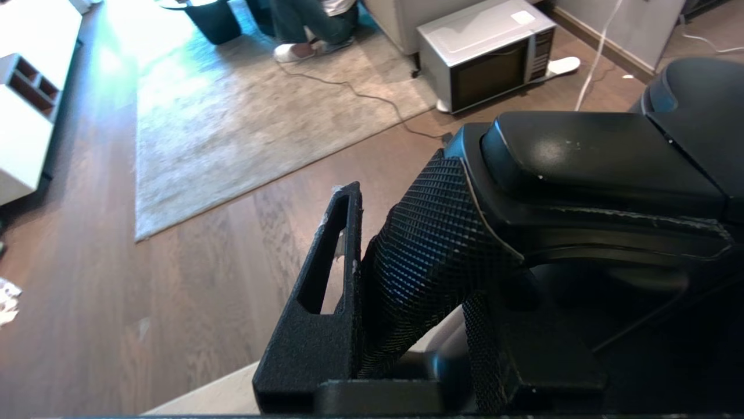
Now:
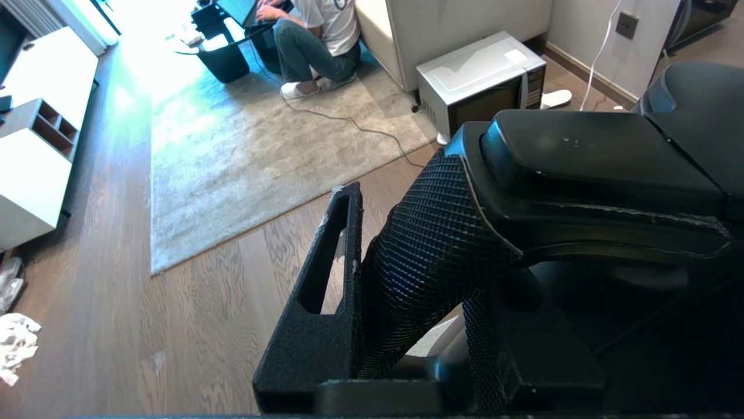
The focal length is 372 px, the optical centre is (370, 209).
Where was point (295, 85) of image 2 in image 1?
[289, 47]
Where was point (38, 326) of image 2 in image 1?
[18, 290]
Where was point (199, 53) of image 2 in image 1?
[187, 9]
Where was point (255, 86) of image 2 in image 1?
[247, 48]
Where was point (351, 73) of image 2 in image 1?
[349, 36]
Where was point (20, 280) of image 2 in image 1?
[0, 244]
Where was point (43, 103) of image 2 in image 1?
[20, 59]
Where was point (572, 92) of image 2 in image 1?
[581, 59]
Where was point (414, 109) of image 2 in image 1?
[413, 75]
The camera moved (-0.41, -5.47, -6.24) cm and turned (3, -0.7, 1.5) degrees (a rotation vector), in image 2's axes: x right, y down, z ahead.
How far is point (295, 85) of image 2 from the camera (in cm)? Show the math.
In image 1: (289, 47)
Lens distortion: small
With the camera's turn undone = (289, 47) rotated by (-3, 0.7, -1.5) degrees = (292, 72)
Shift in y = 72 - 85 = -13 px
Pixels from centre = 72 - 209 = -137 px
Depth = (focal length × move down - pixels from centre × move ahead) / shift = (372 × (-5.47) - (-137) × (-6.24)) / (-13) = (-2034.84 - 854.88) / (-13) = -2889.72 / (-13) = 222.3 cm
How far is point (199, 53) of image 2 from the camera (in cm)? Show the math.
In image 1: (187, 9)
Lens distortion: small
With the camera's turn undone = (187, 9) rotated by (-3, 0.7, -1.5) degrees = (192, 39)
Shift in y = 39 - 53 = -14 px
Pixels from centre = 39 - 209 = -170 px
Depth = (focal length × move down - pixels from centre × move ahead) / shift = (372 × (-5.47) - (-170) × (-6.24)) / (-14) = (-2034.84 - 1060.8) / (-14) = -3095.64 / (-14) = 221.1 cm
